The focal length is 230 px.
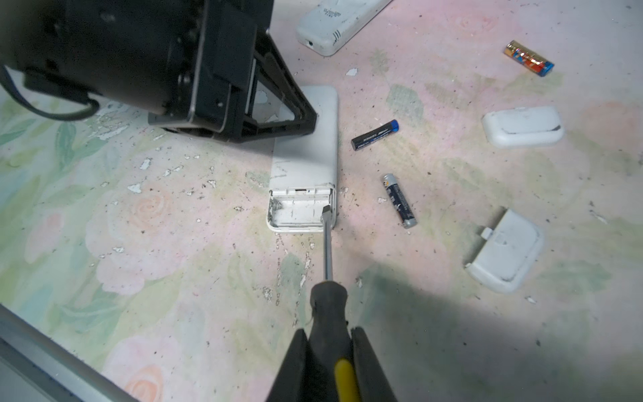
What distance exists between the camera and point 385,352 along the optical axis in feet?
0.480

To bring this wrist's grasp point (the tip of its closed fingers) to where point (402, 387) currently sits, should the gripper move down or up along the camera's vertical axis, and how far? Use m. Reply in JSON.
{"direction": "down", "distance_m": 0.051}

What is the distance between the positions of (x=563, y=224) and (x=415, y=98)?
0.148 metres

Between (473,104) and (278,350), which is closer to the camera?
(278,350)

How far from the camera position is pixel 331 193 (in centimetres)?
17.6

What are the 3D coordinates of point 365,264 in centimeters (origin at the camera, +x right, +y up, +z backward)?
(2.8, -3.7, -16.7)

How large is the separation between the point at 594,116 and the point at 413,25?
18.4 centimetres

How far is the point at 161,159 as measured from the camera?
0.729 ft

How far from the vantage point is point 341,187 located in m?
0.191

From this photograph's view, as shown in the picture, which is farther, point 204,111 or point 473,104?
point 473,104

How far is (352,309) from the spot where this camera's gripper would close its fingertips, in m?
0.067

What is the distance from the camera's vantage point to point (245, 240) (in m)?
0.183

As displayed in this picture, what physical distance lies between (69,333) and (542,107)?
42.4cm

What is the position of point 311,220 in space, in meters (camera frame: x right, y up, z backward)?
(-0.011, -0.007, -0.173)

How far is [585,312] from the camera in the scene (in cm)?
14.2

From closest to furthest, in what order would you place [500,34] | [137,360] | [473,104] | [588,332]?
[588,332] < [137,360] < [473,104] < [500,34]

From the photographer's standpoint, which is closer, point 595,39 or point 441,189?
point 441,189

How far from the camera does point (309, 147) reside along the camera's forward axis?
0.191m

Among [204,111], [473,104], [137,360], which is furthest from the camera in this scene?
[473,104]

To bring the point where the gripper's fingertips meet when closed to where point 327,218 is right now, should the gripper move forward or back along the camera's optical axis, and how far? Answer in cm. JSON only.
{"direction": "forward", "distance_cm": 6.1}

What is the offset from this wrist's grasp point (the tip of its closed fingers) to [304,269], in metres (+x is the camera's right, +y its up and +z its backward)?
(-0.015, 0.009, -0.076)

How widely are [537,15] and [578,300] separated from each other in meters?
0.267

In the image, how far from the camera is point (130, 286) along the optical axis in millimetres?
181

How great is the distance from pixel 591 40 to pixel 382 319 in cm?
31.7

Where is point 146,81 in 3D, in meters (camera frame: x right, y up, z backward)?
(-0.078, 0.052, -0.098)

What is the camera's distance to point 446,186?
18.1 cm

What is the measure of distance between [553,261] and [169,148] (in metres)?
0.333
